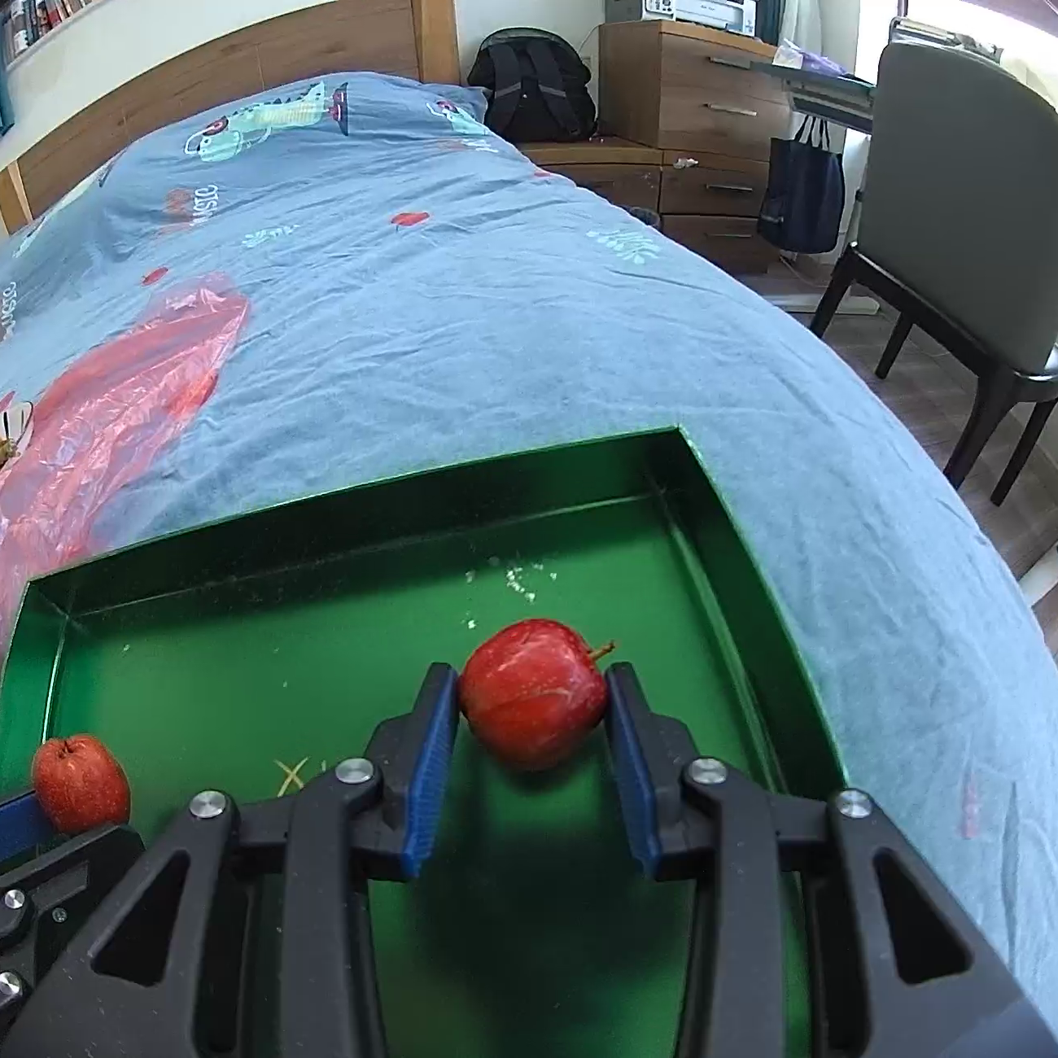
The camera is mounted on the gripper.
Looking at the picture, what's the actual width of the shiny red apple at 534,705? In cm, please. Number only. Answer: 3.4
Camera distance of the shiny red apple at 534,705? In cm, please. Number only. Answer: 10.2
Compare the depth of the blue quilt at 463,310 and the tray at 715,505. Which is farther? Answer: blue quilt
